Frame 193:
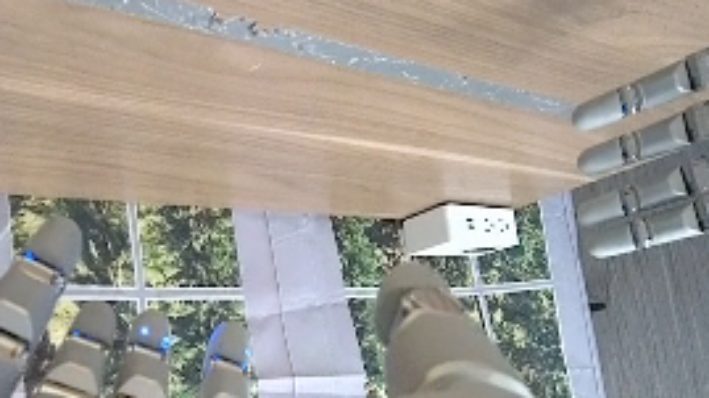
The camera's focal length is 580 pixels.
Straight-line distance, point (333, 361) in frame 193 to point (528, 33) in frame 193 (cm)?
37.4 cm

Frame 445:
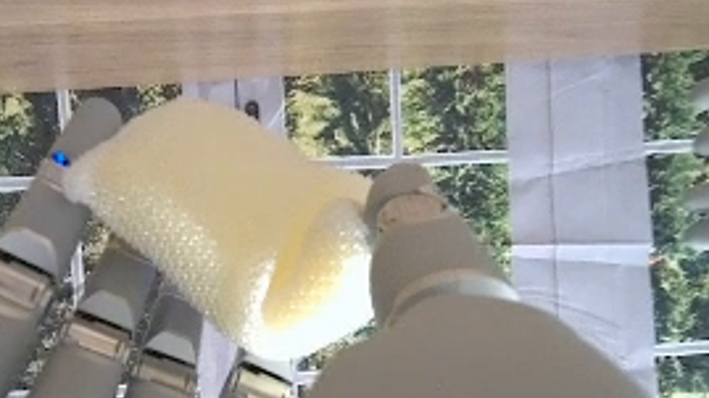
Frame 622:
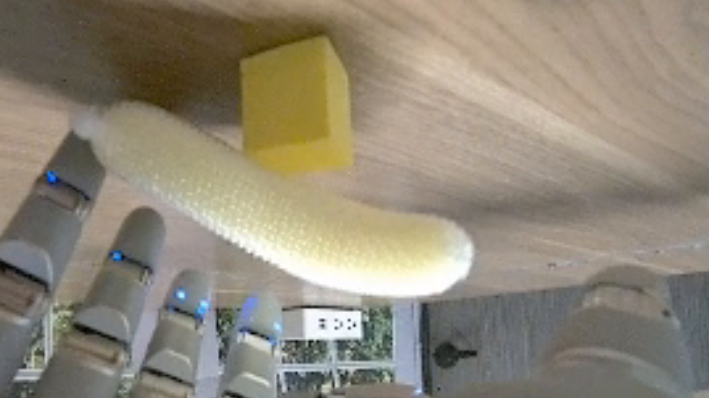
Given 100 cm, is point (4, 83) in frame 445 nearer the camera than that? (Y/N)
Y

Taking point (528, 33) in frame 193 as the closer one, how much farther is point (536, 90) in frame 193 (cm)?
8.7 cm

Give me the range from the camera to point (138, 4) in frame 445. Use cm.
40.7 cm

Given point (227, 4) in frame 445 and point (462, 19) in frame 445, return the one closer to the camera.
point (227, 4) in frame 445

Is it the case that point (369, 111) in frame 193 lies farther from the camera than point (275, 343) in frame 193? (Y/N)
N

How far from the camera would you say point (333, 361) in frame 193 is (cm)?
66.3 cm

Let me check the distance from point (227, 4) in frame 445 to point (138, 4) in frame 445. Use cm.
6.2 cm

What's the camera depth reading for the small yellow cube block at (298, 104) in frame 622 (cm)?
15.9 cm

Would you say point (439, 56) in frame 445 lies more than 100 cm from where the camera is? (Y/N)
N

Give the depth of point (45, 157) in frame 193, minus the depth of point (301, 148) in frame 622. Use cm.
26.8 cm

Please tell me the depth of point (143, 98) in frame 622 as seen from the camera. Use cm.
19.2 cm

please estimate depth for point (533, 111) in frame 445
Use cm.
69.9 cm

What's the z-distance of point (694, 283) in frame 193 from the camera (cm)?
182.3 cm

